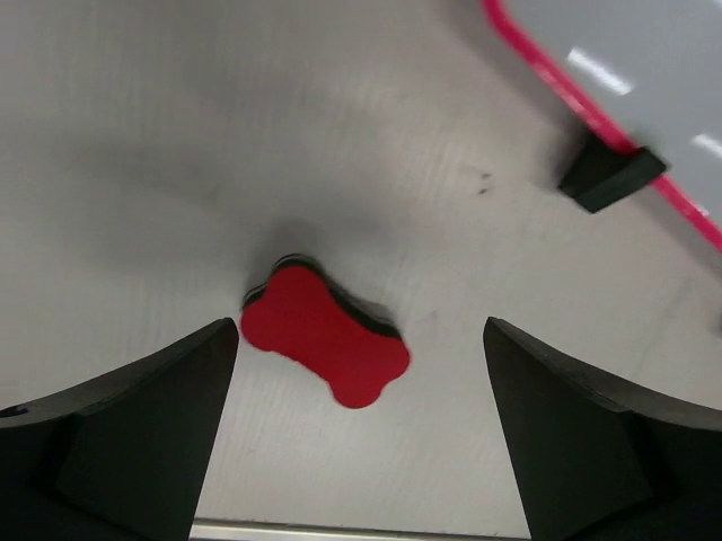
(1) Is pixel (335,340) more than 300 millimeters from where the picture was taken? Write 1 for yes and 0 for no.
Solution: 0
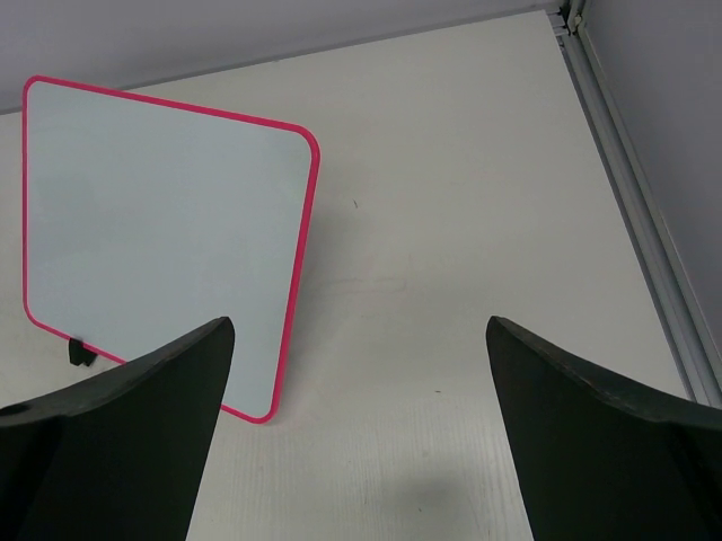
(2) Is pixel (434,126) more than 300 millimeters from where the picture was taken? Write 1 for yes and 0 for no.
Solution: 1
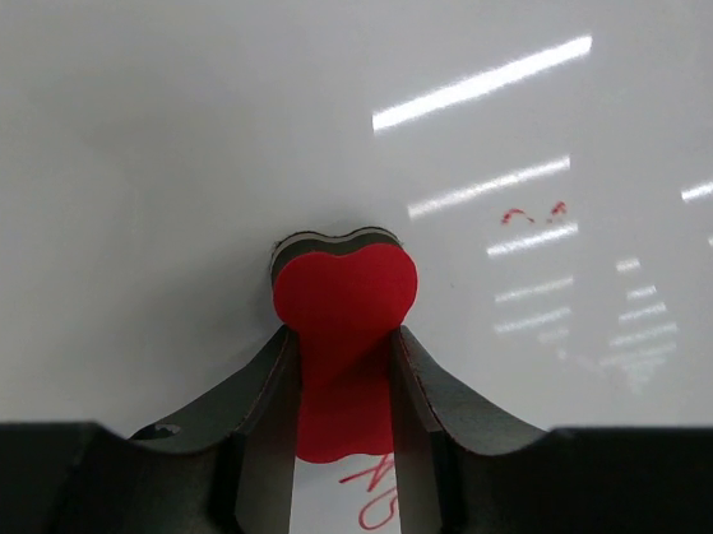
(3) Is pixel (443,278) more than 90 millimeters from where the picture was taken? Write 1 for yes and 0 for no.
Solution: 1
